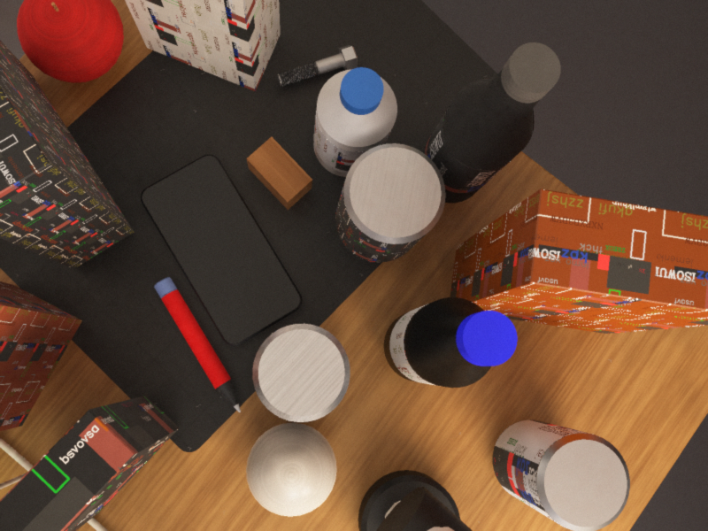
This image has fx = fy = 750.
Prompt: Please verify whether the lens is less than 24 cm from the ball at pixel (291, 469).
Response: No

Prompt: I need to know: is the bottle at pixel (352, 118) over 80 cm from the camera?
Response: No

Prompt: Please determine how far apart the bottle at pixel (352, 118) and the box at pixel (87, 467) are. [centimetres]
Response: Around 28.9 cm

Prompt: depth from camera for the box at pixel (87, 467)
[centimetres]
Response: Around 43.5 cm

